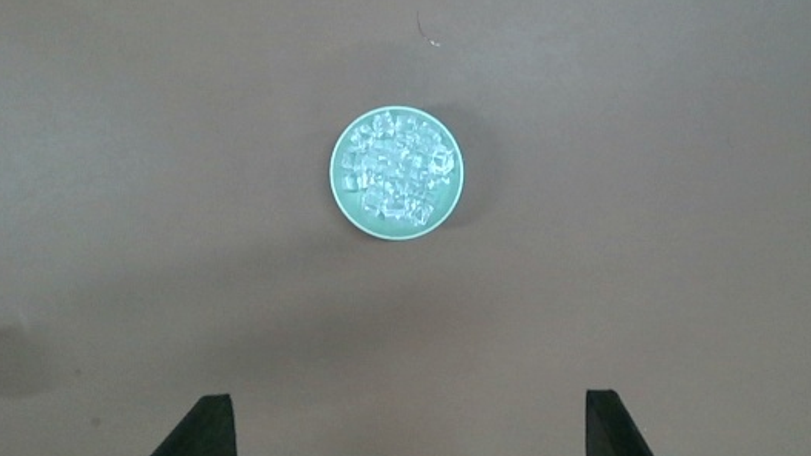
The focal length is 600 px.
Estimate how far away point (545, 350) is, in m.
0.67
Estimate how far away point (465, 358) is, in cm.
67.0
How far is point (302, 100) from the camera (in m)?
0.64
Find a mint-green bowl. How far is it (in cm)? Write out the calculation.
Location: (382, 228)
Endpoints: (330, 173), (463, 173)
Span in the image = 463 - 330 = 133 px
Real span ≈ 13.6 cm
Distance = focal length × real span / span in the image = 600 × 13.6 / 133 = 61.4 cm
